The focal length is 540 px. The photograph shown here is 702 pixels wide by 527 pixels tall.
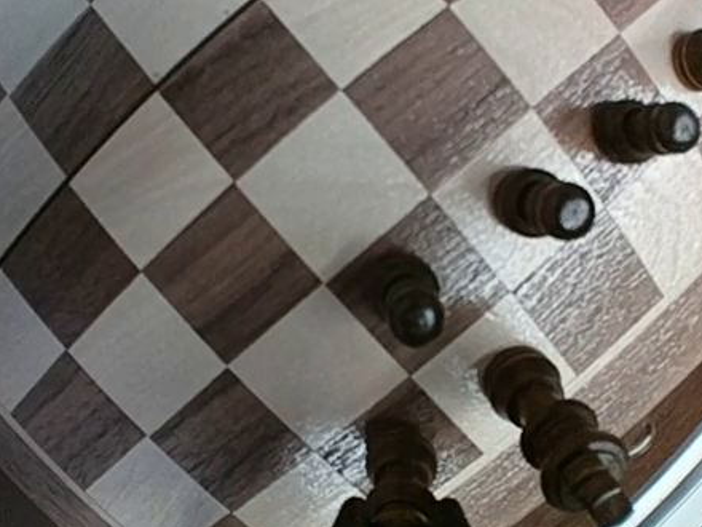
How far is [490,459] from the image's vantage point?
128 millimetres

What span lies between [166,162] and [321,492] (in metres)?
0.089

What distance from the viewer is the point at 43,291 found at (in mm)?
120

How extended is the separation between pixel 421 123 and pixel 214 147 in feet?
0.150

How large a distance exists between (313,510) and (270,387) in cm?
3.7

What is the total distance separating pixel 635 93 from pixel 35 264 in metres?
0.152

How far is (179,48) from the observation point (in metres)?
0.110

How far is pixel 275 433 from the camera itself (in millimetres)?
126

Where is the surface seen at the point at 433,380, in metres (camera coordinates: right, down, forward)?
(0.019, 0.028, 0.124)

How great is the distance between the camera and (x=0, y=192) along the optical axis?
0.115 meters

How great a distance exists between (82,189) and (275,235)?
48 mm

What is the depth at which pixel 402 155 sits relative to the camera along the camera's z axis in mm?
114

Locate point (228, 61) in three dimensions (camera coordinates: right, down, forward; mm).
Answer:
(-27, -44, 110)

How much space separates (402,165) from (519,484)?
88 mm

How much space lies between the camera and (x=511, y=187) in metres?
0.110

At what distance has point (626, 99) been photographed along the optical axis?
10.9 cm

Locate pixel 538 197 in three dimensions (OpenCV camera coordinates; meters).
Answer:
(0.034, -0.012, 0.094)

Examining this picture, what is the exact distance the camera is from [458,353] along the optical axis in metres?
0.123
